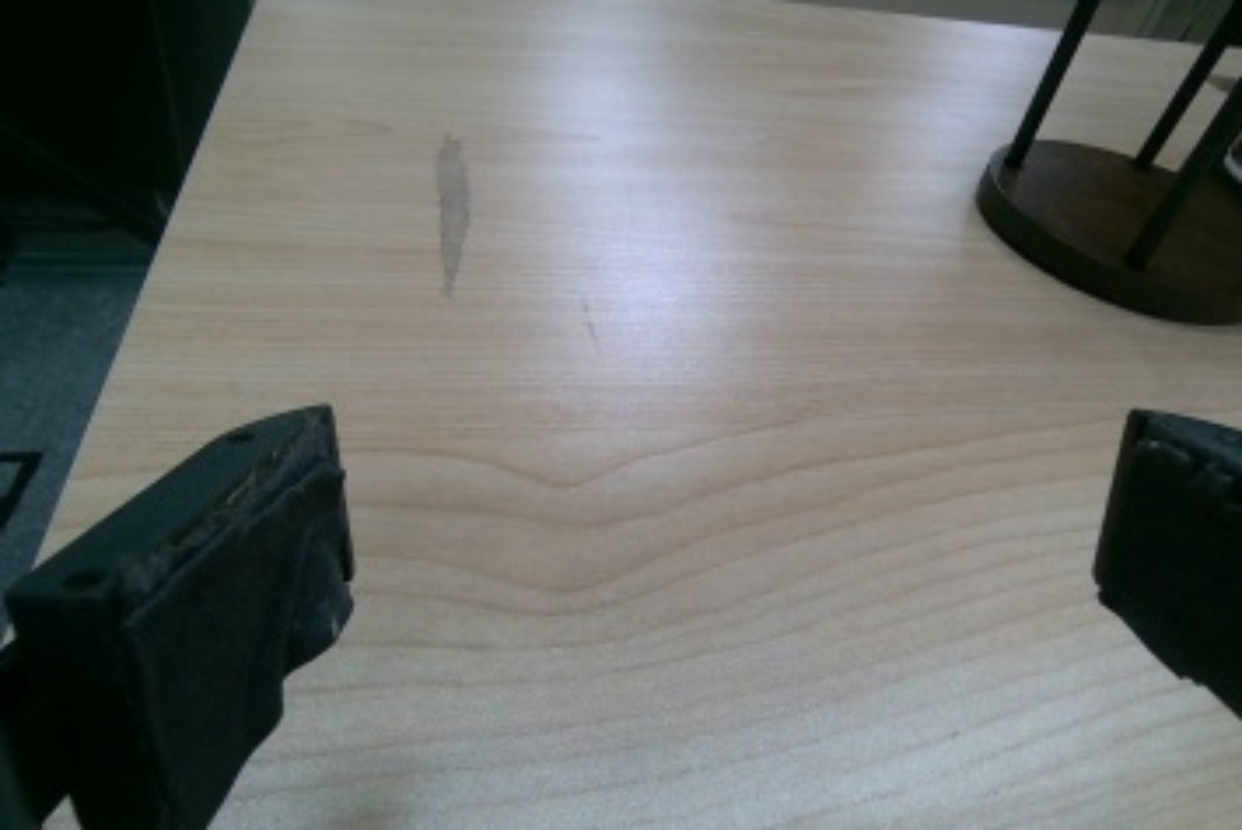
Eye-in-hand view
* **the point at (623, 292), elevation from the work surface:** 0.00 m.
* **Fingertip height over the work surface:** 0.04 m.
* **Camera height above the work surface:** 0.12 m.
